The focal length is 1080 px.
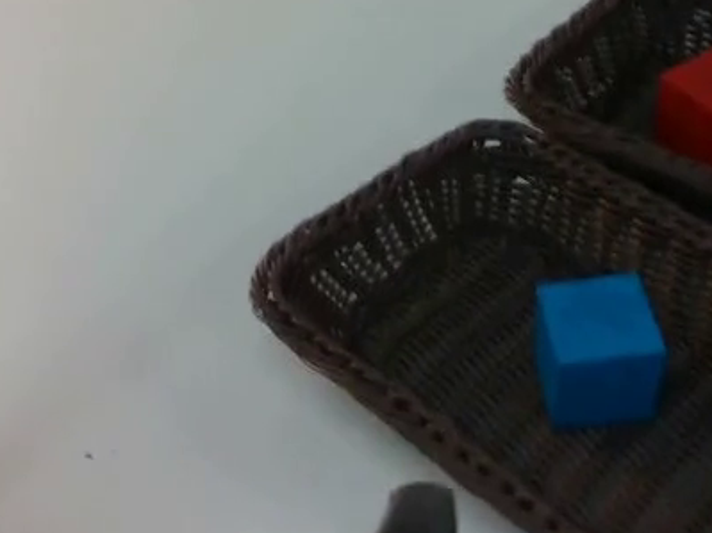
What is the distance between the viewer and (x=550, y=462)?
19.50 inches

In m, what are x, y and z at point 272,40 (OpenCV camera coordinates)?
(-0.061, -0.165, 0.796)

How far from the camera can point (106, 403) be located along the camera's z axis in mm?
562

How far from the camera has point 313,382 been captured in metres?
0.560

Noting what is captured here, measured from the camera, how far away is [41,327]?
60.5 centimetres

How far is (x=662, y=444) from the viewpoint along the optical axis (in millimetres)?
497

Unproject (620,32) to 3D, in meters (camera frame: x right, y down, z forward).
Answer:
(0.167, -0.148, 0.678)

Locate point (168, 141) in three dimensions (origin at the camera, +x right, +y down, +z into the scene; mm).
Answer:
(-121, -81, 716)

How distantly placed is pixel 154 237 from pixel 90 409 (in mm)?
127

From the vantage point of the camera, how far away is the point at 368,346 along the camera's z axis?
0.554 meters

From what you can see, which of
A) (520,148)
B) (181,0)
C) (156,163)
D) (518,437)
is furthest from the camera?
(181,0)

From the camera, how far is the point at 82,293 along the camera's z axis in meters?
0.620

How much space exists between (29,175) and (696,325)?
418 mm

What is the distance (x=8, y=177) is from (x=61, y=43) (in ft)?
0.497

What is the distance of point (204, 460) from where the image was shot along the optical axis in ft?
1.740

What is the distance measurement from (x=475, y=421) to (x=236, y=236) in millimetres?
203

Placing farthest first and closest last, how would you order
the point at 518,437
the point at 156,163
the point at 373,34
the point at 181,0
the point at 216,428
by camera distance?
the point at 181,0 → the point at 373,34 → the point at 156,163 → the point at 216,428 → the point at 518,437

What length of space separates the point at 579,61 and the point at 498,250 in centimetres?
14.0

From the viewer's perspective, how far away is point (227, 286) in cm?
61.6

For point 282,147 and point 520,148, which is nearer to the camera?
point 520,148

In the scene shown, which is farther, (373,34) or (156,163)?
(373,34)

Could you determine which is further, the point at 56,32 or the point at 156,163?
the point at 56,32

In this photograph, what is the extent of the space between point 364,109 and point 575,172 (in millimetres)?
200
